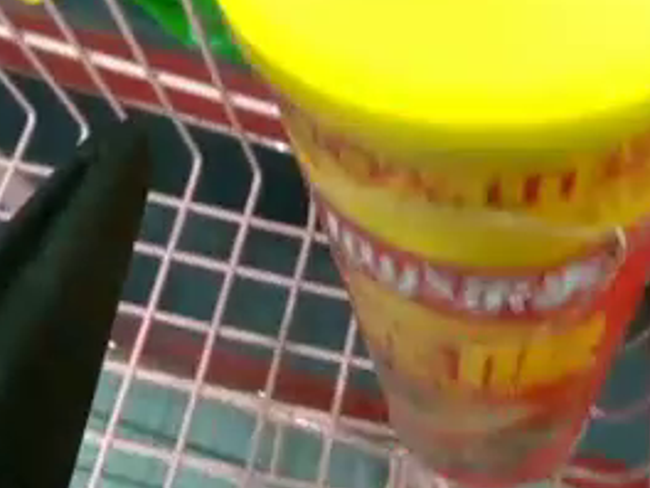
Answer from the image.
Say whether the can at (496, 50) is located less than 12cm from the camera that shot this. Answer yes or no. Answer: Yes
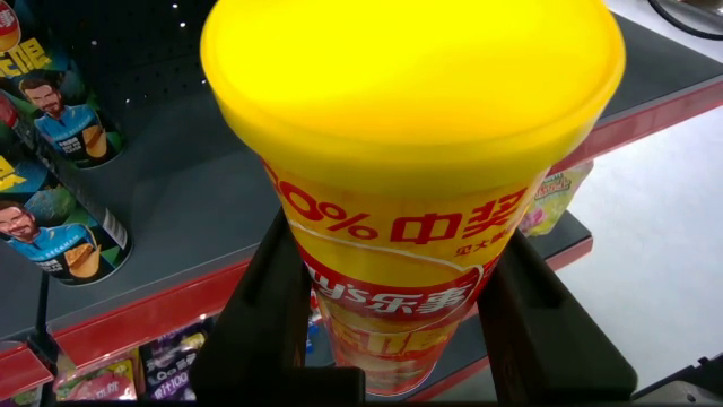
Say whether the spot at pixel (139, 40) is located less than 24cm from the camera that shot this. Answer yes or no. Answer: No
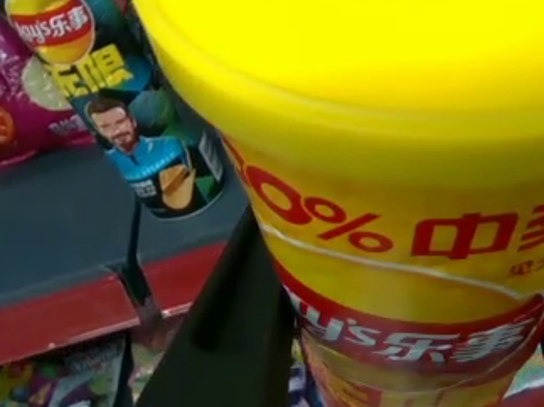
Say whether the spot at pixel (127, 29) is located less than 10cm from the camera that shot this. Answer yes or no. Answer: No
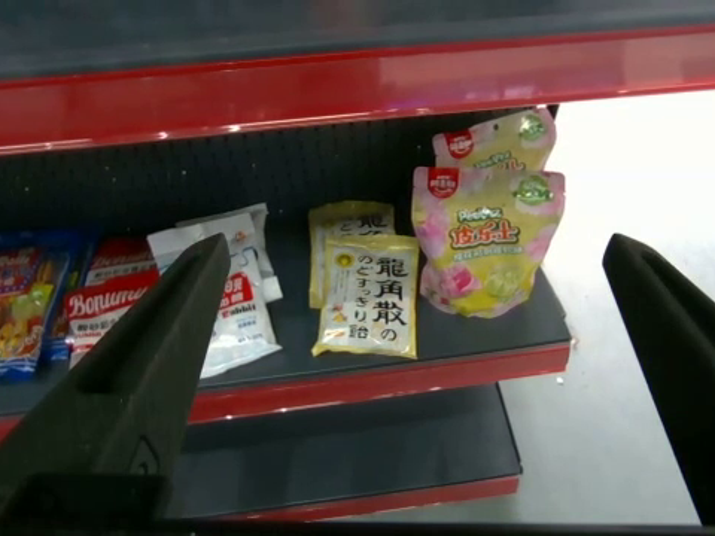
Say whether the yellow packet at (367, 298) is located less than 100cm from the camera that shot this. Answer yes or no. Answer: Yes
